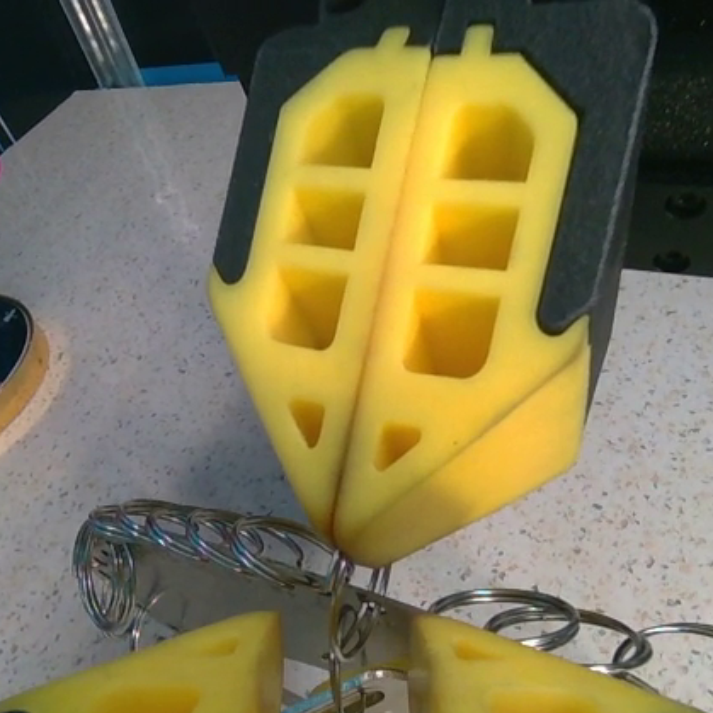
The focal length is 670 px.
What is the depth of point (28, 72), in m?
0.704
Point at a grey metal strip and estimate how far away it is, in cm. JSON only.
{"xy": [114, 72], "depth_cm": 77.7}
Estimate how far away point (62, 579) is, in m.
0.318
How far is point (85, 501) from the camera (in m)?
0.348
